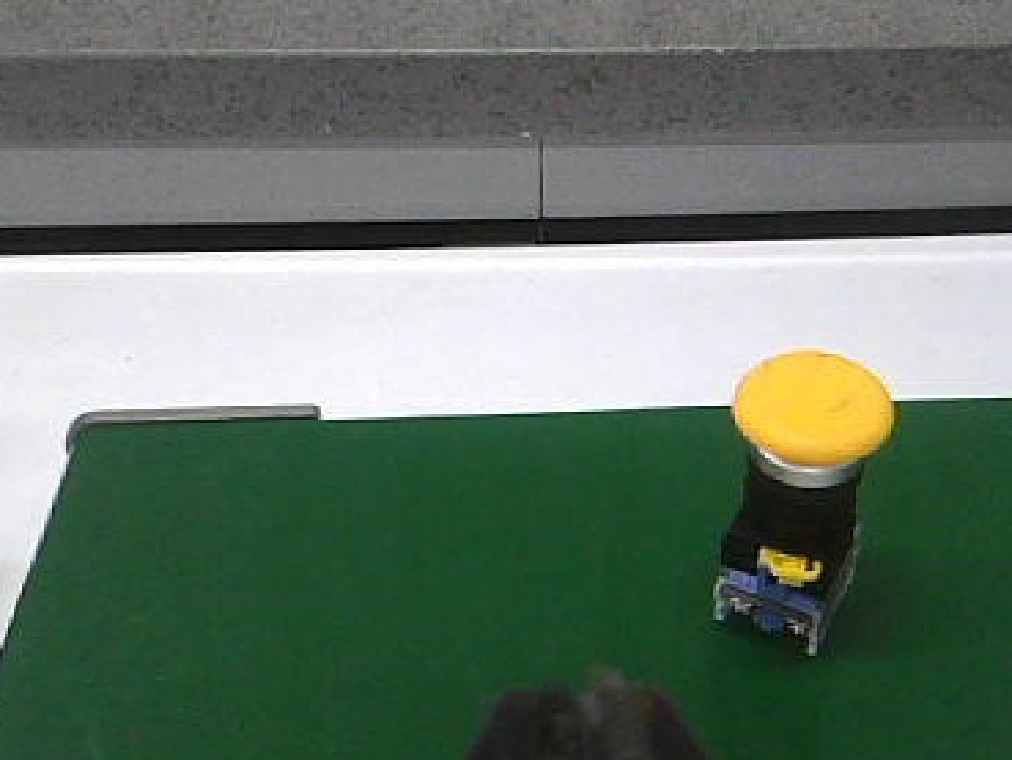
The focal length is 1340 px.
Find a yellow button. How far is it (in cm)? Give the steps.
Position in the image: (813, 407)
Edges: (733, 408), (892, 408)
Size in pixels = 892 - 733 = 159 px
True size ≈ 3.7 cm
Distance from the camera = focal length * true size / size in pixels = 1340 * 3.7 / 159 = 31.2 cm
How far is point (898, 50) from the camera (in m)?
0.556
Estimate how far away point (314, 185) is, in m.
0.601
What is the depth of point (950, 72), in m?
0.564
